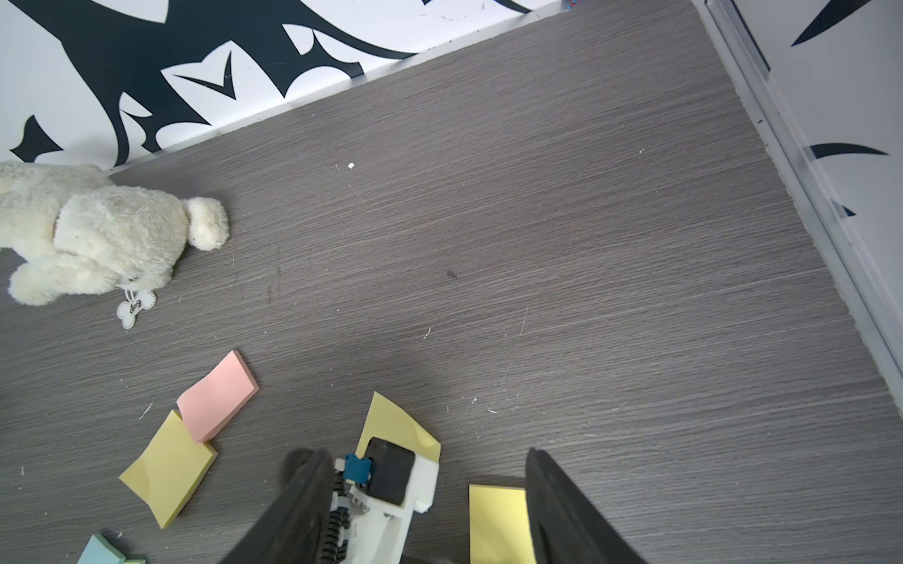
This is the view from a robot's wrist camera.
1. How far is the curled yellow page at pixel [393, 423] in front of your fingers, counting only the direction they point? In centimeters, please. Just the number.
14.7
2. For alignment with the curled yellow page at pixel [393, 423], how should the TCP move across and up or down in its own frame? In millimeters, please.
left 40, down 151
